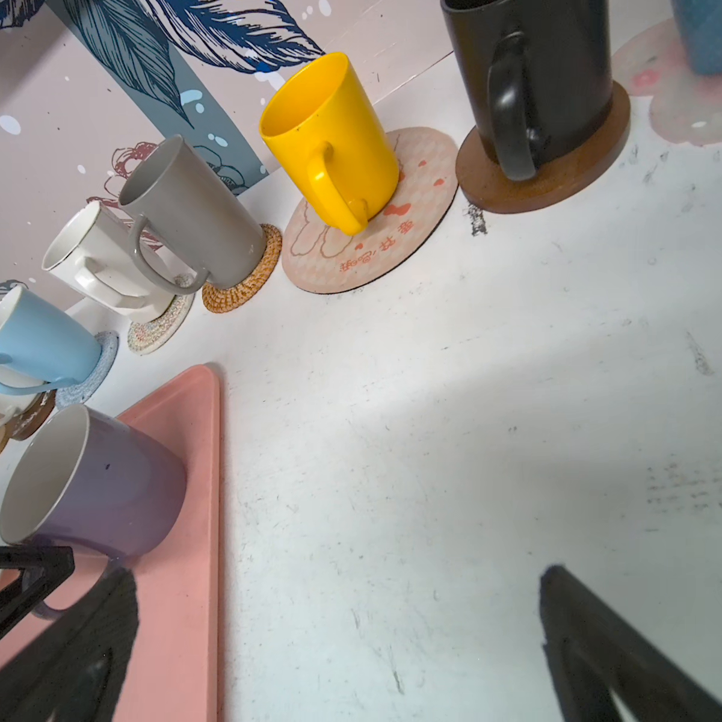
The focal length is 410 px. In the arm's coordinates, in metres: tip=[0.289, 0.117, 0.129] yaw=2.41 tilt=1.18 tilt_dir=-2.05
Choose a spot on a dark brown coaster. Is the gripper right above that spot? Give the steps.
Dark brown coaster: at (570, 174)
Going straight down, the gripper lands at: (474, 629)
Error right in the image ≈ 0.109 m
Error up in the image ≈ 0.216 m
Image right, in the arm's axes = (cos(yaw), sin(yaw)) = (cos(2.41), sin(2.41)) = (-0.744, 0.668)
Image up, in the arm's axes = (-sin(yaw), cos(yaw)) = (-0.668, -0.744)
Move = error right · image right + error up · image up = 0.109 · (-0.744, 0.668) + 0.216 · (-0.668, -0.744) = (-0.225, -0.088) m
Target = tip + move = (0.289, 0.117) + (-0.225, -0.088) = (0.064, 0.029) m
Length of the move = √((-0.225)² + (-0.088)²) = 0.242 m
Lined up (within 0.02 m)? 0.242 ≥ 0.02, so no
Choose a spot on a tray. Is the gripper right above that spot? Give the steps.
Tray: at (172, 672)
Going straight down, the gripper lands at: (474, 629)
Error right in the image ≈ -0.185 m
Error up in the image ≈ -0.013 m
Image right, in the arm's axes = (cos(yaw), sin(yaw)) = (cos(2.41), sin(2.41)) = (-0.744, 0.668)
Image up, in the arm's axes = (-sin(yaw), cos(yaw)) = (-0.668, -0.744)
Move = error right · image right + error up · image up = -0.185 · (-0.744, 0.668) + (-0.013) · (-0.668, -0.744) = (0.146, -0.114) m
Target = tip + move = (0.289, 0.117) + (0.146, -0.114) = (0.435, 0.003) m
Length of the move = √(0.146² + (-0.114)²) = 0.185 m
Lined up (within 0.02 m)? 0.185 ≥ 0.02, so no
